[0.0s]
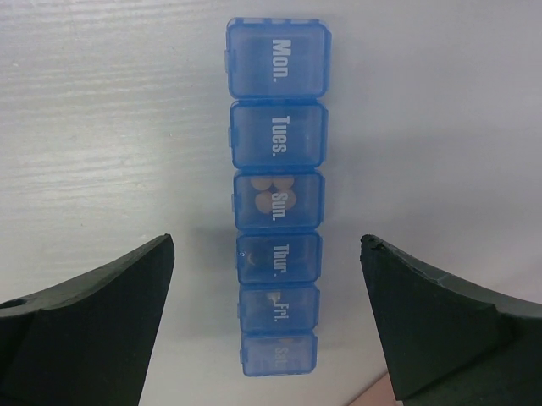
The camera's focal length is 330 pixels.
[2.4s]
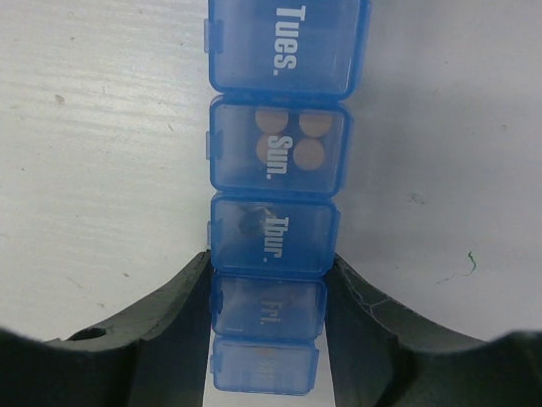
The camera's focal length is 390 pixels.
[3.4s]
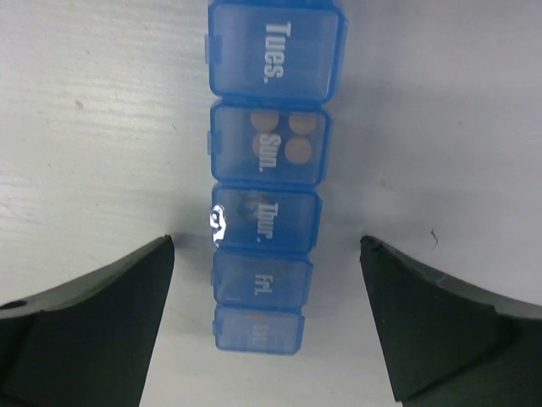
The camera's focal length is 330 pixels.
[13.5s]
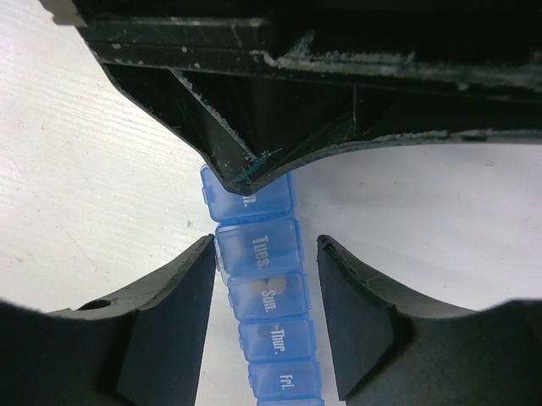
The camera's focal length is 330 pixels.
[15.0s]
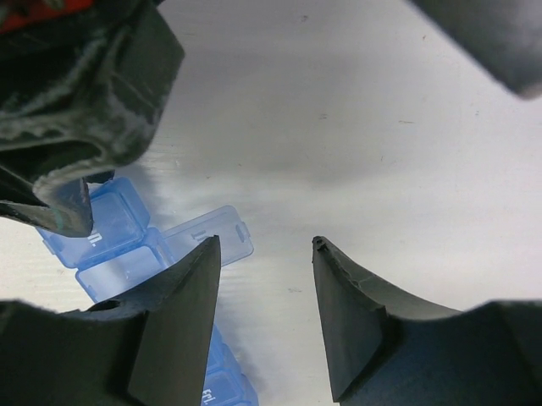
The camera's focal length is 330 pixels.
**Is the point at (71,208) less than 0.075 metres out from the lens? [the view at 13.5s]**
No

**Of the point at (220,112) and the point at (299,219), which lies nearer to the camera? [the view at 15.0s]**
The point at (220,112)

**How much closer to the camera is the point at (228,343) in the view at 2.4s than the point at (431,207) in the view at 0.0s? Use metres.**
0.039 metres

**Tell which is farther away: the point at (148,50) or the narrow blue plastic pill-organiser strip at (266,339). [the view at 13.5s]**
The narrow blue plastic pill-organiser strip at (266,339)

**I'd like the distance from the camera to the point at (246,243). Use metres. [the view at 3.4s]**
0.125 metres

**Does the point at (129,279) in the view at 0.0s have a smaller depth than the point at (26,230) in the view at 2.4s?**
Yes

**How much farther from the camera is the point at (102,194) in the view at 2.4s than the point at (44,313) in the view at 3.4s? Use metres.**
0.077 metres

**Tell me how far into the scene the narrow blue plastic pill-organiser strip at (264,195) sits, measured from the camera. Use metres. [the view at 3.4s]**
0.116 metres

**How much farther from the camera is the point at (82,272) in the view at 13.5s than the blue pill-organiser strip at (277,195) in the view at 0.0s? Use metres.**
0.043 metres

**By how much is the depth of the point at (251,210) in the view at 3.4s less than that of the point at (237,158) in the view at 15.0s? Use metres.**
0.041 metres

